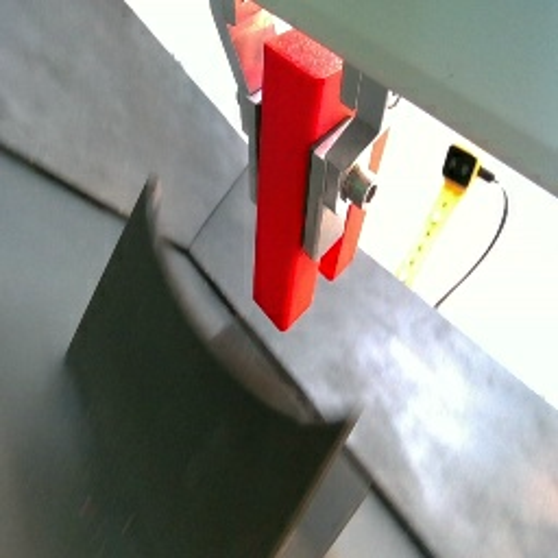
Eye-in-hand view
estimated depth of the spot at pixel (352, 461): 30.4 cm
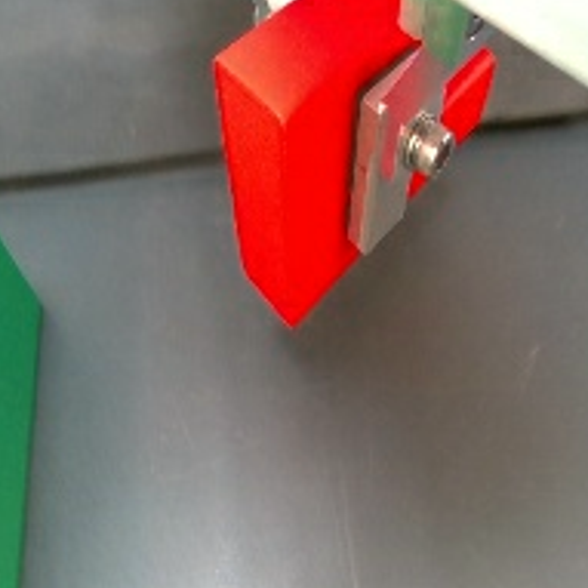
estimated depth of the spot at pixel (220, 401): 17.3 cm
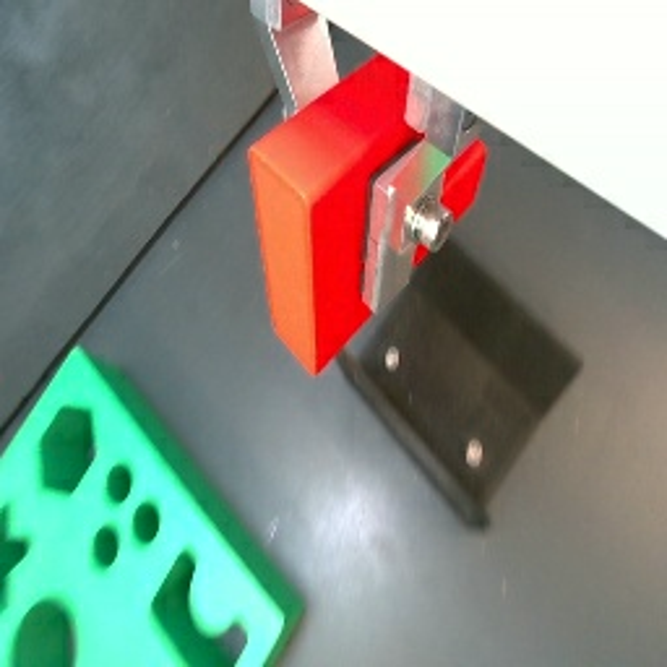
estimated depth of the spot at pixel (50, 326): 37.0 cm
